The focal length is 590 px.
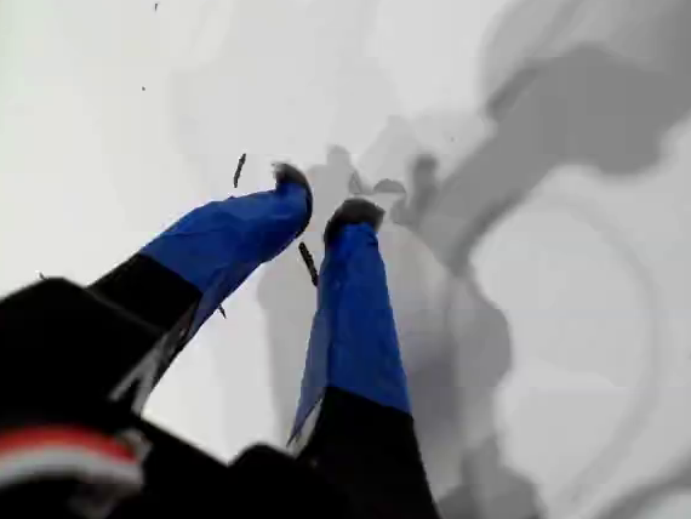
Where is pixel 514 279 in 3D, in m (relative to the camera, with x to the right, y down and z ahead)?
(0.044, 0.005, 0.155)

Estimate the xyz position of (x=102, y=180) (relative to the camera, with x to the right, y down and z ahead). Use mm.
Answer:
(-91, -30, 223)

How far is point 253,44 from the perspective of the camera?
0.178 metres

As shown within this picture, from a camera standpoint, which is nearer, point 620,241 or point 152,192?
point 620,241

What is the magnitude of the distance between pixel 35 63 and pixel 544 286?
0.669 ft

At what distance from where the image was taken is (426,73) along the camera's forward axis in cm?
15.5

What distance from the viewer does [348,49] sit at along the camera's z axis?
0.163m

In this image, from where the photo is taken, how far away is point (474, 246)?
157 mm

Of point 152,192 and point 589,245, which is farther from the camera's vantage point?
point 152,192

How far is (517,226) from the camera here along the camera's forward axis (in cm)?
15.2

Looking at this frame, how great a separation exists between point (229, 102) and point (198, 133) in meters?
0.017

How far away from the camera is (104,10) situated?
212 mm

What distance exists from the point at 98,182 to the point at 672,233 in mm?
189

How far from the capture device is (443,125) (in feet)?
0.509

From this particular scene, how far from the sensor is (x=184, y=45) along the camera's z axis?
0.651ft

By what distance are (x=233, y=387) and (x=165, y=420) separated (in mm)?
37

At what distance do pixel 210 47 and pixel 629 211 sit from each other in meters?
0.134

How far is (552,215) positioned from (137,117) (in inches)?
5.73

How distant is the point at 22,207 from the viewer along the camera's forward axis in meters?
0.244

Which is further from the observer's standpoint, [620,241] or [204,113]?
[204,113]

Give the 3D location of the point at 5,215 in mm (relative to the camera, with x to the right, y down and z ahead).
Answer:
(-143, -19, 250)
